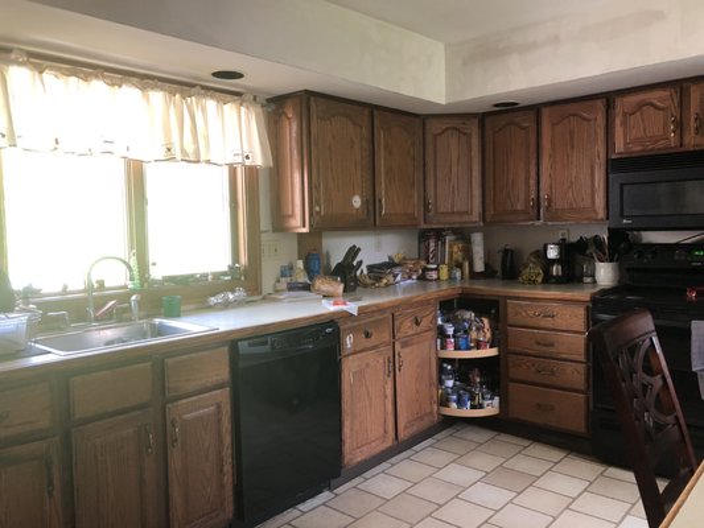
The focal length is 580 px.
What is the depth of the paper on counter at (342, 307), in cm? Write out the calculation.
Endpoints: (321, 302), (358, 310)
Real size ≈ 18.6 cm
Apparent size = √((358 − 321)² + (310 − 302)²) = 38 px
Distance from the camera = focal length × real size ÷ apparent size = 580 × 18.6 ÷ 38 = 283.9 cm
